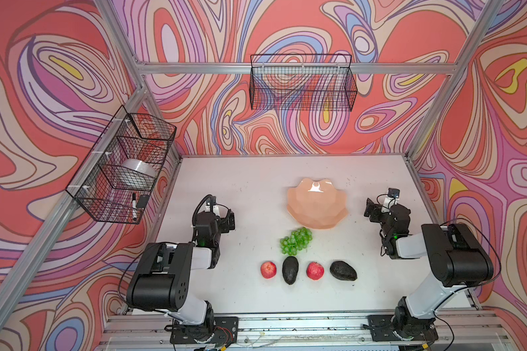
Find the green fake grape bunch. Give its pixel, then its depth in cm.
(299, 239), 89.1 cm
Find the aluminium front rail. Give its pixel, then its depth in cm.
(252, 330), 75.9 cm
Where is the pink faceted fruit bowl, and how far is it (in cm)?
(318, 204), 104.0 cm
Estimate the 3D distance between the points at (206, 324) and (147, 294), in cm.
27.9
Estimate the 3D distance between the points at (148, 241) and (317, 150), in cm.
87.4
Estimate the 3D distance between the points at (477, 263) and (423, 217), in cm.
57.8
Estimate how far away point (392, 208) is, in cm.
78.0
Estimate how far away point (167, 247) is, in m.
0.530
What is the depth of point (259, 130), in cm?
117.0
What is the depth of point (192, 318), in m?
0.588
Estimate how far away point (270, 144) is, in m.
1.231
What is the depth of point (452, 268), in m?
0.481
